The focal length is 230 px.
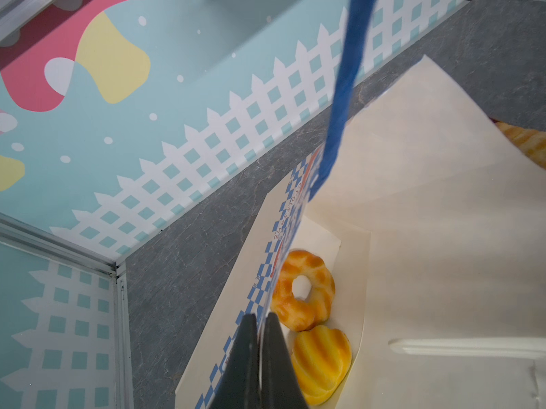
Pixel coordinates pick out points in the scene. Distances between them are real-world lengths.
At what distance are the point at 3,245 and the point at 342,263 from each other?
2.037 feet

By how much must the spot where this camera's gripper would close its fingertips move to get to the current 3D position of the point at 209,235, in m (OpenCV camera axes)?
(-0.139, 0.016, 0.417)

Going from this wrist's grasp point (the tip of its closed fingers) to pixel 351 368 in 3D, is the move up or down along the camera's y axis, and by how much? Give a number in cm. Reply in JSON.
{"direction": "down", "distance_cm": 13.9}

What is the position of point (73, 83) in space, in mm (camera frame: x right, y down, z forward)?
(-331, -187, 350)

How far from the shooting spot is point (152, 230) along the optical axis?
0.604 meters

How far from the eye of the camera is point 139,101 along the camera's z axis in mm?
410

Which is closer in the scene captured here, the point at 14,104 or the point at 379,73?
the point at 14,104

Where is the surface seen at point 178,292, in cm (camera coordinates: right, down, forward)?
(-19.5, 17.0, 46.4)

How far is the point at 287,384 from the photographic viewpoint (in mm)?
63

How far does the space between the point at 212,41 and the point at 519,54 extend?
60.6cm

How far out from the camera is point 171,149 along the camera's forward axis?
497 millimetres

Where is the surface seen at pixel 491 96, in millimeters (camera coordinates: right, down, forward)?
(410, -192, 452)

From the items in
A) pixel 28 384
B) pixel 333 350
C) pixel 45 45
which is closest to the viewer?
pixel 333 350

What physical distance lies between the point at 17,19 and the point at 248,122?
0.392m

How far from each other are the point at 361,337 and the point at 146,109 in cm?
50.3

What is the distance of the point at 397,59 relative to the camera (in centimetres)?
58.7

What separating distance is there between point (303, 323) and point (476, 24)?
29.11 inches

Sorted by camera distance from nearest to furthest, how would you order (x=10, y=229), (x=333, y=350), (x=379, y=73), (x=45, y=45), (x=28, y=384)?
(x=333, y=350), (x=45, y=45), (x=28, y=384), (x=10, y=229), (x=379, y=73)

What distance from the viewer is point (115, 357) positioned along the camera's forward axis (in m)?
0.489

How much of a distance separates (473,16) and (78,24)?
0.833m

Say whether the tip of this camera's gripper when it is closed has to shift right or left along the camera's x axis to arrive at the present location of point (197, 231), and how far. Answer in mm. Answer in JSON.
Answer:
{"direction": "left", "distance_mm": 171}

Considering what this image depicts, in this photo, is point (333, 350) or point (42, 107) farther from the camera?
point (42, 107)

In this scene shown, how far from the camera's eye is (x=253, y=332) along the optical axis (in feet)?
0.267

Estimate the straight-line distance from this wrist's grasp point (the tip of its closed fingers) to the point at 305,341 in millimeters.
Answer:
240

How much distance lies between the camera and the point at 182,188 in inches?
22.47

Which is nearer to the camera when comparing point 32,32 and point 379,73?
point 32,32

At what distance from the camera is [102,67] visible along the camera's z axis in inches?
14.05
